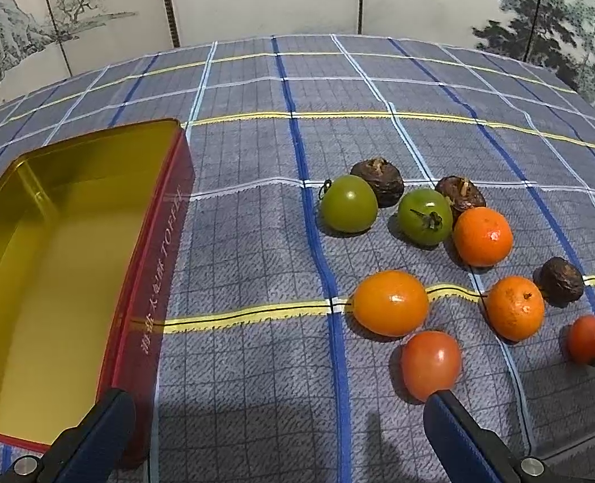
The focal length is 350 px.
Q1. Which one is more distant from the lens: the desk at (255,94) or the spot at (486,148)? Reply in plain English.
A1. Out of the desk at (255,94) and the spot at (486,148), the one further from the camera is the desk at (255,94).

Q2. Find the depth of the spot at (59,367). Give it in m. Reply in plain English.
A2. In camera coordinates, the spot at (59,367) has a depth of 0.164 m.

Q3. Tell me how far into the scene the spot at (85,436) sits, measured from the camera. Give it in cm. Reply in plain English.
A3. The depth of the spot at (85,436) is 6.6 cm.

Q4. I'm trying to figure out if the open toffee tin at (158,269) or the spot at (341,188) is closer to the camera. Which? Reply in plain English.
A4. Looking at the open toffee tin at (158,269) and the spot at (341,188), what sits nearer the lens is the open toffee tin at (158,269).

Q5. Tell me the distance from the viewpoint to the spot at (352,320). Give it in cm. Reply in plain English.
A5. From where the picture was taken, the spot at (352,320) is about 18.6 cm away.

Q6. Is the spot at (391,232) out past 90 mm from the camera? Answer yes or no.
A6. yes

